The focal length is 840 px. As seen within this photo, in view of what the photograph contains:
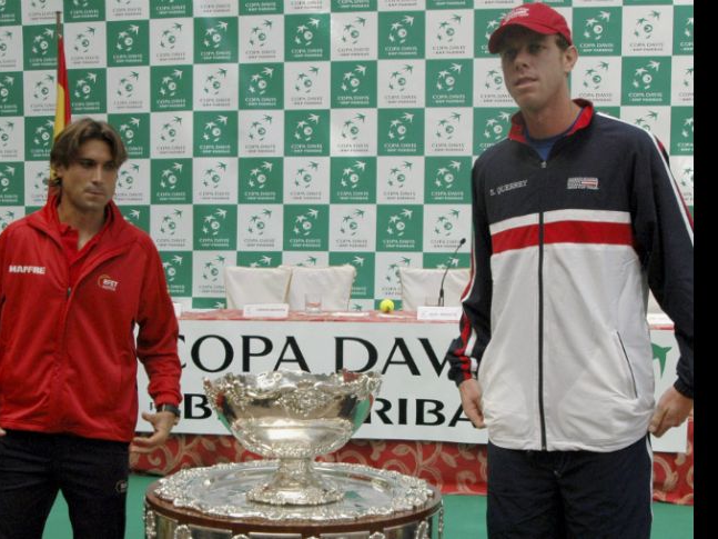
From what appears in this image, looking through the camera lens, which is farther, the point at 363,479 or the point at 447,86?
the point at 447,86

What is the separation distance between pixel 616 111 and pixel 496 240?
4.43 metres

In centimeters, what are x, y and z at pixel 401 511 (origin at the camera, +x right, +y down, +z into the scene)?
(6, 37, 129)

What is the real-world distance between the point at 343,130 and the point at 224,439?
2866 millimetres

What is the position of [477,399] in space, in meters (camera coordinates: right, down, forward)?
(0.24, 0.26, 1.71)

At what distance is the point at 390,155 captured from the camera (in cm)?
586

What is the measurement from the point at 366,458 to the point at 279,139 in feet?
9.78

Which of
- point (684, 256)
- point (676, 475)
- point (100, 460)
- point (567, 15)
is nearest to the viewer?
point (684, 256)

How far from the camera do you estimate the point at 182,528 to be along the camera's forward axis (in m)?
1.25

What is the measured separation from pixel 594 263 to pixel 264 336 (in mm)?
2272

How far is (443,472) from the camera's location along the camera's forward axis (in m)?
3.57

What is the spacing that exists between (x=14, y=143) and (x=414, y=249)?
3.07 meters

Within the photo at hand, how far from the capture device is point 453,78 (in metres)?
5.82

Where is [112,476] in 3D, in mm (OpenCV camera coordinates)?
(-515, 432, 1737)

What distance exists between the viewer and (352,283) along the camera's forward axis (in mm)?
5341

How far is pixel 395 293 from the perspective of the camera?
581cm

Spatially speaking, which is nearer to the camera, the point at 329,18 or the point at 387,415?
the point at 387,415

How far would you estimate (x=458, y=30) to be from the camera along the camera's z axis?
581cm

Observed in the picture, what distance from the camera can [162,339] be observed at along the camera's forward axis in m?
1.94

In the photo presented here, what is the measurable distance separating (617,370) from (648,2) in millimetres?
4816

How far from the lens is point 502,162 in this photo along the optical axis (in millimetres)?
1675

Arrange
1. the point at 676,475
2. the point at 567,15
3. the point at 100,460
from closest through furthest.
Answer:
the point at 100,460 → the point at 676,475 → the point at 567,15
